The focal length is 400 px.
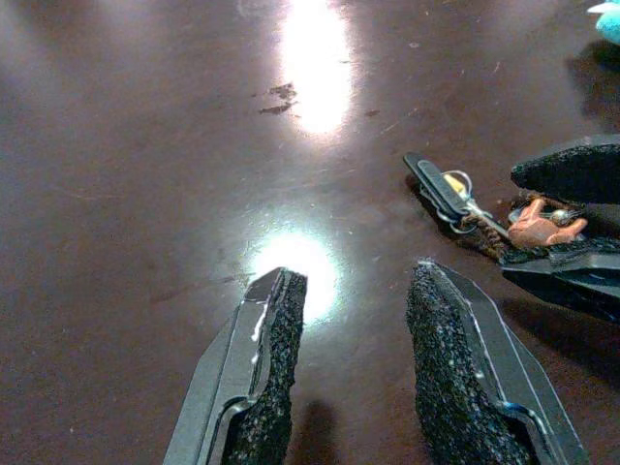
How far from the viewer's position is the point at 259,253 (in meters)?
0.17

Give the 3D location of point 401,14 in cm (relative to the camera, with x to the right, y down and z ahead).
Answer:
(6.8, -16.7, 30.1)

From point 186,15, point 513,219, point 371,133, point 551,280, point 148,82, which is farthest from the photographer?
point 186,15

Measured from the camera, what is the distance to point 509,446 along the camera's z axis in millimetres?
63

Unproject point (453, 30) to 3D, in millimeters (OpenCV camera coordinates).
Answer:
(99, -142, 276)

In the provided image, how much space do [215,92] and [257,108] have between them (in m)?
0.04

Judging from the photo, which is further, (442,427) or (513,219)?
(513,219)

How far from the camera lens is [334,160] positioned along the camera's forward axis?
199mm

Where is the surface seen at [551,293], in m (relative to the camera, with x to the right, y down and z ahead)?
(0.083, 0.021, 0.137)

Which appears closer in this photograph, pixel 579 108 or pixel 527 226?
pixel 527 226

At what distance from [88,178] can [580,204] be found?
0.24m

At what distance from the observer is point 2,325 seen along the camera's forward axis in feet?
0.51

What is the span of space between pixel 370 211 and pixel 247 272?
0.06m

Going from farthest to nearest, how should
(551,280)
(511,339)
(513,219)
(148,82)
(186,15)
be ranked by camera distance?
(186,15) → (148,82) → (513,219) → (551,280) → (511,339)

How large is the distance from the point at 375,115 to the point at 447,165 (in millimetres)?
54

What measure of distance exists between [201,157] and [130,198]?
0.138ft

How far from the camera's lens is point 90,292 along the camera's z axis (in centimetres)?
16.1

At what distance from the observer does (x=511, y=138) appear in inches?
7.94

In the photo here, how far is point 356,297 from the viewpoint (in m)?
0.15

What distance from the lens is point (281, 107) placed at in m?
0.24

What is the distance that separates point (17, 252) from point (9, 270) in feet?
0.03

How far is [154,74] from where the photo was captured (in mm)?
276
